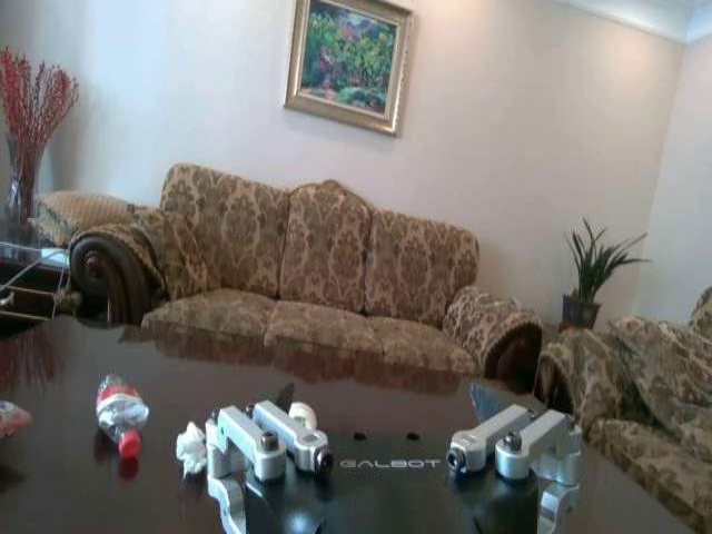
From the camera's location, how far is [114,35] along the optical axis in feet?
7.754

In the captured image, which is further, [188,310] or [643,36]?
[643,36]

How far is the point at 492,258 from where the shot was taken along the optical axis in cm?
288.6

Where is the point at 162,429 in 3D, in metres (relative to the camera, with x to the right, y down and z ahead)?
(-0.432, 0.261, 0.787)

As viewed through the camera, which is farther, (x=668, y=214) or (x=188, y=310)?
(x=668, y=214)

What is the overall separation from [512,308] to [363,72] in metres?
1.604

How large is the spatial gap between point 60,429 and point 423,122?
8.246 feet

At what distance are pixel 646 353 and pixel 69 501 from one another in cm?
202.1

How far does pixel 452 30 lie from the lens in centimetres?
267.8

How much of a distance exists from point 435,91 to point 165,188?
1.937 meters

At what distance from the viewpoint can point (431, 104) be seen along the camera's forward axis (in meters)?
2.713

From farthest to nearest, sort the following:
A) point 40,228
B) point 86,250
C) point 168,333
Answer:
point 40,228 → point 86,250 → point 168,333

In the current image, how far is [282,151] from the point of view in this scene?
8.515ft

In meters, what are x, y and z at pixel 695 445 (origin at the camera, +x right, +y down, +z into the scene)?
(1.263, 0.492, 1.352)

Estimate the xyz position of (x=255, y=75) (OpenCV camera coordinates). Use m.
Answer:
(-0.730, -1.028, 2.517)

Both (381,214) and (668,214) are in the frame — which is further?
(668,214)

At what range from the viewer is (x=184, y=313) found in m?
1.683

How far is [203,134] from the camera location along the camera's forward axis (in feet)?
8.211

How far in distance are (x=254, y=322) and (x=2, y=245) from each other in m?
1.266

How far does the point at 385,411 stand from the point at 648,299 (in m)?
3.072

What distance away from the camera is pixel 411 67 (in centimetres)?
266.4

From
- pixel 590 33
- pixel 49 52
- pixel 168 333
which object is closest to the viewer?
pixel 168 333

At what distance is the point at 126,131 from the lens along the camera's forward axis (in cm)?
242.8
